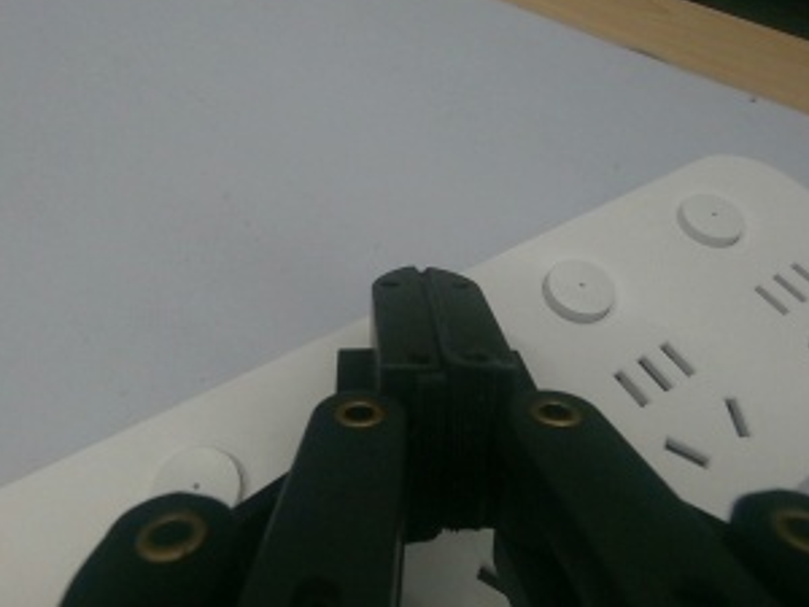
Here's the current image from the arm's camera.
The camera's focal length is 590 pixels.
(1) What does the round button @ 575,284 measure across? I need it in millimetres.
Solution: About 14 mm across.
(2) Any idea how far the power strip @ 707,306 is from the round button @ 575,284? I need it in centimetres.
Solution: My estimate is 2.8 cm.
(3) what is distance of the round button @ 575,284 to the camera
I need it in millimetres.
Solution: The camera is 122 mm from the round button @ 575,284.
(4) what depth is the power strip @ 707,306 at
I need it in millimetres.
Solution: 122 mm, roughly.
